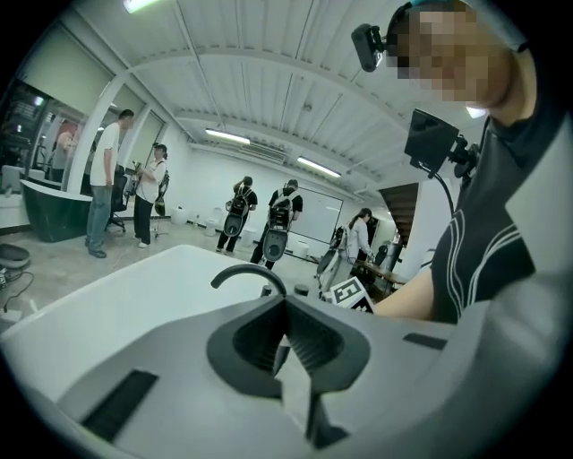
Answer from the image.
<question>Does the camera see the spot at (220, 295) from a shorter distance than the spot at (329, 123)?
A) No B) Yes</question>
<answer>B</answer>
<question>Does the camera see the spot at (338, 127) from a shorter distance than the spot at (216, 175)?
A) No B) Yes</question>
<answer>B</answer>
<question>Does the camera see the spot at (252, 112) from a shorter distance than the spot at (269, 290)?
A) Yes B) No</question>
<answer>B</answer>
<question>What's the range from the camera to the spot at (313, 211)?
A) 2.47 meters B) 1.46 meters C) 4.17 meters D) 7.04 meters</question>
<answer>A</answer>
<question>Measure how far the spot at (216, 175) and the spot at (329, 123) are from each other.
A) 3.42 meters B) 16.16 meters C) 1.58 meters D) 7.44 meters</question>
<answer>A</answer>
